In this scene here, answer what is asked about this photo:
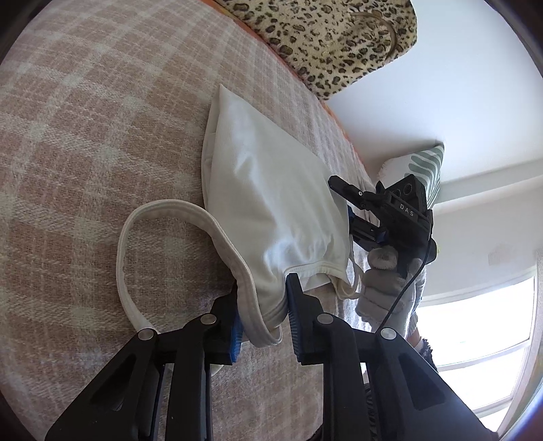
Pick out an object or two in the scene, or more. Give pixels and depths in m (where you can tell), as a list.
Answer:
- bright window [475, 339]
- leopard-print bag [325, 37]
- patterned pillow [424, 166]: 0.631 m
- pink plaid bed cover [85, 152]

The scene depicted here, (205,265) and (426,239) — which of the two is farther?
(426,239)

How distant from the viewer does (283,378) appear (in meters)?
0.128

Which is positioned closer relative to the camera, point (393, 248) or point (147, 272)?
point (147, 272)

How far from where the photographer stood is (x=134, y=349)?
5.3 cm

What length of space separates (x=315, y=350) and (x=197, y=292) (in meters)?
0.060

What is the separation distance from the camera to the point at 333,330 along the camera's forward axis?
0.228 feet

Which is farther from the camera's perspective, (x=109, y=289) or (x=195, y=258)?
(x=195, y=258)

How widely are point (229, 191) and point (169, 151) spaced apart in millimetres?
40

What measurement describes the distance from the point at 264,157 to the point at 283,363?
0.152m

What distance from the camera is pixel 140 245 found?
7.5 cm

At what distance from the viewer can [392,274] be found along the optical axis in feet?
0.592

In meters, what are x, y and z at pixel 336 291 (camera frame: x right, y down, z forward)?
(0.072, 0.070, 0.205)

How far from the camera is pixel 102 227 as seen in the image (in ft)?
0.207

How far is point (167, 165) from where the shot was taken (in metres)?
0.093

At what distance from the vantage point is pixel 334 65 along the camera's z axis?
0.306 m

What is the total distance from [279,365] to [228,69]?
0.252m

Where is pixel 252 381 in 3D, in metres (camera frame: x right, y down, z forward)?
(-0.010, 0.099, 0.106)
